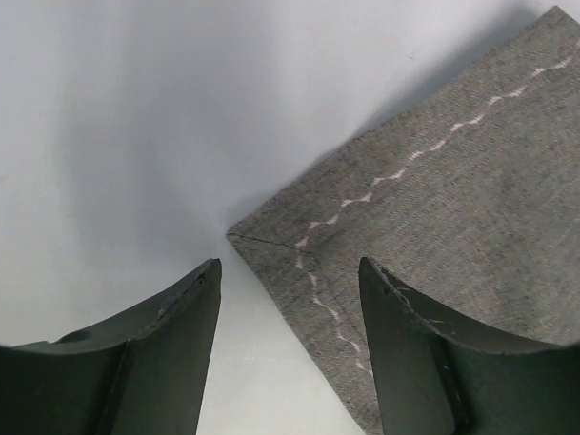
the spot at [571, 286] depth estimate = 21.4 centimeters
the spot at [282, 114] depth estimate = 14.6 centimeters
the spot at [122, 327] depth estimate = 7.9 centimeters
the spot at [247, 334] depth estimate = 15.8 centimeters
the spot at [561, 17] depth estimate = 17.2 centimeters
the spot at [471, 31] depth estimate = 16.5 centimeters
